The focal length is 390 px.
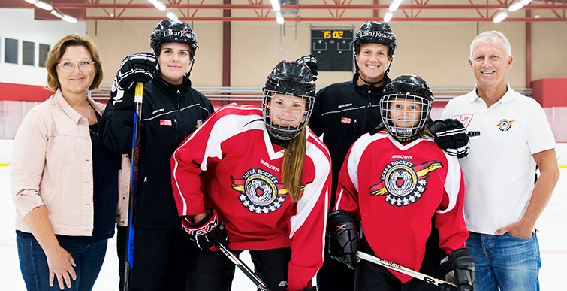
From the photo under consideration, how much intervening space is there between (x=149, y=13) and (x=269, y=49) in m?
4.11

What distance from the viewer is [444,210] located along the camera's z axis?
172 centimetres

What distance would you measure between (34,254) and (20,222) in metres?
0.15

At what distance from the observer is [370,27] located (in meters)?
2.12

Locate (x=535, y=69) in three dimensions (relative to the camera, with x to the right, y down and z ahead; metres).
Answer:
(7.90, -2.37, 12.27)

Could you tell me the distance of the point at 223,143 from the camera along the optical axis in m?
1.71

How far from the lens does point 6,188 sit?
6609mm

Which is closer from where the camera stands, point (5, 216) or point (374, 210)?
point (374, 210)

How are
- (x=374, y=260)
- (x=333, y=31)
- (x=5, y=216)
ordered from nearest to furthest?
(x=374, y=260) < (x=5, y=216) < (x=333, y=31)

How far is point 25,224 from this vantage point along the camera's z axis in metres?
1.63

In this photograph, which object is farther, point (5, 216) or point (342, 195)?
point (5, 216)

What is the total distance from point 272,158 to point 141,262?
783 millimetres

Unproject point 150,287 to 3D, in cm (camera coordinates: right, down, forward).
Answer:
(-62, 66, 183)

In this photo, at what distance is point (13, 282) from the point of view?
2887 millimetres

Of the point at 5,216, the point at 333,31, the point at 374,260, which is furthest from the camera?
the point at 333,31

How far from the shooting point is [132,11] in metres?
12.7

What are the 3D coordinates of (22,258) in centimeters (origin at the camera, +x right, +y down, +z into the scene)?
(-109, 47, 165)

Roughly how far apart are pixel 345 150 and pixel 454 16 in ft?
39.5

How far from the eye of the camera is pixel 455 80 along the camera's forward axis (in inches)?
482

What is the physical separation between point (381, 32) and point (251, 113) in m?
0.88

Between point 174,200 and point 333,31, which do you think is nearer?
point 174,200

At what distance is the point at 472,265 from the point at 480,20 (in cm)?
1196

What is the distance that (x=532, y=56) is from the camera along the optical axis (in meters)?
12.3
